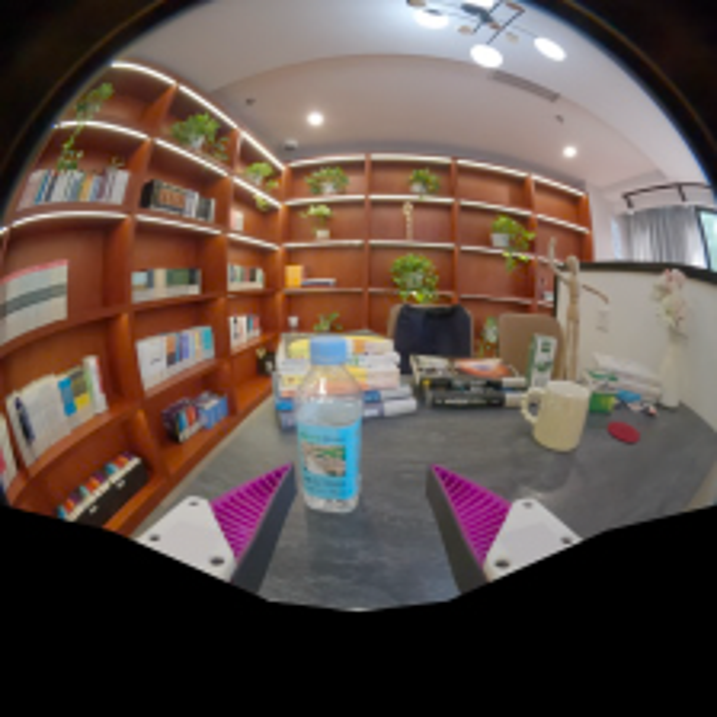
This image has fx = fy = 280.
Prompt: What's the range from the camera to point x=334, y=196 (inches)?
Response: 87.4 in

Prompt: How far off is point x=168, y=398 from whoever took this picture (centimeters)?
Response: 147.0 cm

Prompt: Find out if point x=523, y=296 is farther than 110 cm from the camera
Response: Yes

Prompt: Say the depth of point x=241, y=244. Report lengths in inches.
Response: 85.6 in

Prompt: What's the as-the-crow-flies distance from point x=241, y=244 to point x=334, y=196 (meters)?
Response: 0.934 m

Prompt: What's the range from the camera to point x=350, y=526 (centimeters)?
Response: 22.3 cm

